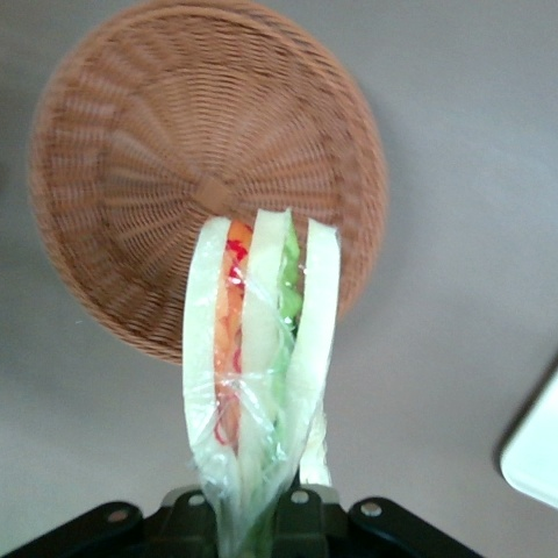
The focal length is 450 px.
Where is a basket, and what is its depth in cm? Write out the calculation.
Position in the image: (193, 111)
Endpoints: (36, 218), (374, 122)
Span in pixels = sqrt((374 - 36)^2 + (218 - 122)^2) = 351 px
Real span: about 28.7 cm
Depth = focal length * real span / span in pixels = 450 * 28.7 / 351 = 36.8 cm
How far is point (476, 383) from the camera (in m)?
0.43
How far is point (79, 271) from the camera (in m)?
0.39
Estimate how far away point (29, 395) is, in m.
0.49
